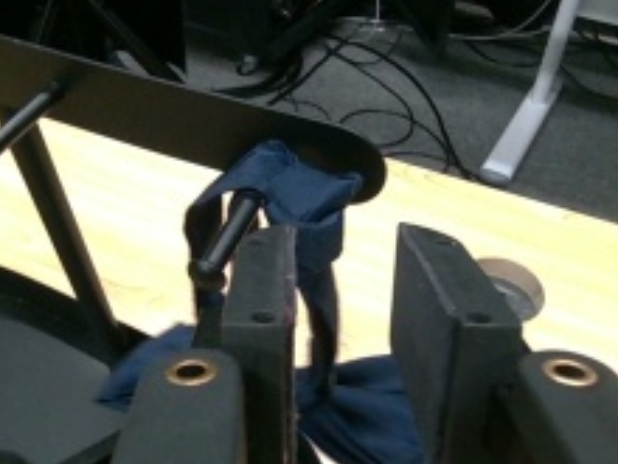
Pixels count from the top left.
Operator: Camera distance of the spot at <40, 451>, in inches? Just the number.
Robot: 10.9
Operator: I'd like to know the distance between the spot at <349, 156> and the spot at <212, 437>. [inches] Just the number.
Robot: 3.6
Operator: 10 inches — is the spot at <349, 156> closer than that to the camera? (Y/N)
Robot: Y.
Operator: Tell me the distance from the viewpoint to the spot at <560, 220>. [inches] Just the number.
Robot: 15.3
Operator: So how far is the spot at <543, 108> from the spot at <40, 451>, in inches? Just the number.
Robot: 58.8
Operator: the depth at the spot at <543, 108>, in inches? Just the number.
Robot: 60.3
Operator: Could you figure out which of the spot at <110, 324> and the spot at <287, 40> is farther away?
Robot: spot at <287, 40>
